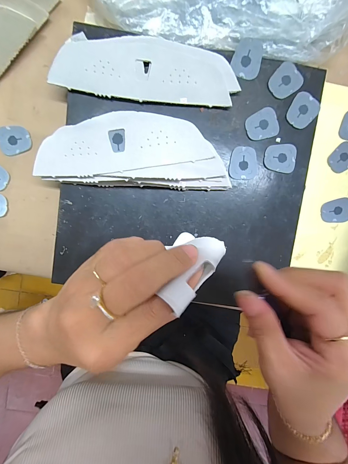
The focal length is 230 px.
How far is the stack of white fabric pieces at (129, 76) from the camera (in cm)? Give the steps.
Endpoints: (49, 69), (239, 83)
Real span ≈ 21.4 cm
Apparent span = √((239 − 49)² + (83 − 69)²) = 191 px
Depth = focal length × real span ÷ apparent span = 230 × 21.4 ÷ 191 = 25.8 cm
